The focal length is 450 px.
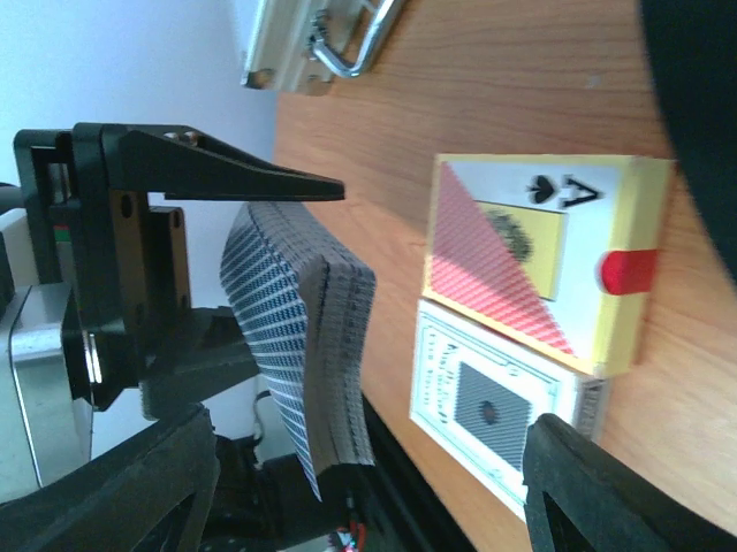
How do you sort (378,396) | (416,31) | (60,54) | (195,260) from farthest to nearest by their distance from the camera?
(195,260) → (60,54) → (378,396) → (416,31)

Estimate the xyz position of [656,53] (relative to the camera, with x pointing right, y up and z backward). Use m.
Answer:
(0.083, 0.064, -0.129)

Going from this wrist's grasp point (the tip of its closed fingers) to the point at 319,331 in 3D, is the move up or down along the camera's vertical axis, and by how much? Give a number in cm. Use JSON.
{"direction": "up", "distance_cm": 2.1}

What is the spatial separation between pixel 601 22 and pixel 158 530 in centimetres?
18.3

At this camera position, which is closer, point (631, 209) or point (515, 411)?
point (631, 209)

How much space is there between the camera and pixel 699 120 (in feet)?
0.396

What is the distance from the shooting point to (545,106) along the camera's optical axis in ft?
0.547

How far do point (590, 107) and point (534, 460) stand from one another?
120 mm

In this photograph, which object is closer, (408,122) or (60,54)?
(408,122)

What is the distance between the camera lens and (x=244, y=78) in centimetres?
31.6

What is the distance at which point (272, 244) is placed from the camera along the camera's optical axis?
0.396 ft

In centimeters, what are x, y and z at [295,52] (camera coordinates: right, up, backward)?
(-4.9, 15.0, -30.1)

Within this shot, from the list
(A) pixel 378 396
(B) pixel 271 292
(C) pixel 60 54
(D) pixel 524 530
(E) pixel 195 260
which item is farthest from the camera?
(E) pixel 195 260

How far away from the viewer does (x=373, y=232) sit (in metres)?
0.293

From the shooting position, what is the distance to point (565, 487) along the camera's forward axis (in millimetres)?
73

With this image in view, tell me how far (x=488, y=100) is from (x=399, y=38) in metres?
0.089

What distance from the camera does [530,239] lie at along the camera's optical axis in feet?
0.498

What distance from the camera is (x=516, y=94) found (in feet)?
0.587

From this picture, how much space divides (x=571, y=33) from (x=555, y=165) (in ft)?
0.173

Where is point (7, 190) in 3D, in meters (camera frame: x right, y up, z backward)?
(-0.130, 0.031, -0.161)

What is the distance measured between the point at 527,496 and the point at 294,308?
0.211 ft

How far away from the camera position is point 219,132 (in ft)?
1.610

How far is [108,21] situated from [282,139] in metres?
0.187

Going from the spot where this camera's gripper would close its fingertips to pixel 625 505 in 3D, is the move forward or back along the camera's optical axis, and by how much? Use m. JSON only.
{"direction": "back", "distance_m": 0.038}

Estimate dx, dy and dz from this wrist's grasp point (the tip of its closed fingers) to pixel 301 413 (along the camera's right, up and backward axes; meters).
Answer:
(-0.018, 0.000, -0.016)

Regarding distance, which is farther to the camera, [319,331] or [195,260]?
[195,260]

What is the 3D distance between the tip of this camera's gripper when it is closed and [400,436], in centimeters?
19.8
